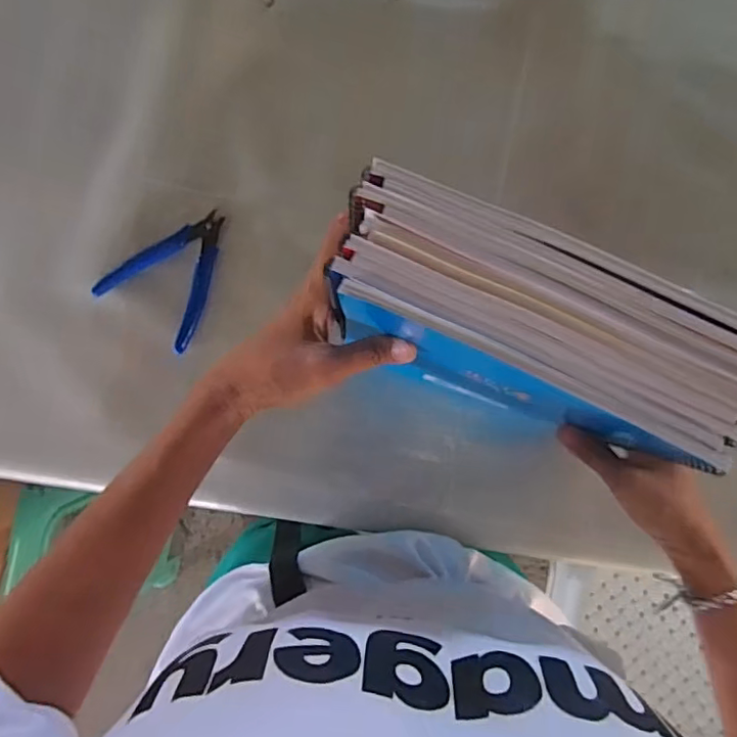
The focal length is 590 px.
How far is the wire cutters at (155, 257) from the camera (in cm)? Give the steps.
Endpoints: (92, 294), (224, 216)
True size ≈ 13.1 cm
Apparent size = √((224 - 92)² + (294 - 216)²) = 153 px
Depth = focal length · true size / apparent size = 590 · 13.1 / 153 = 50.5 cm
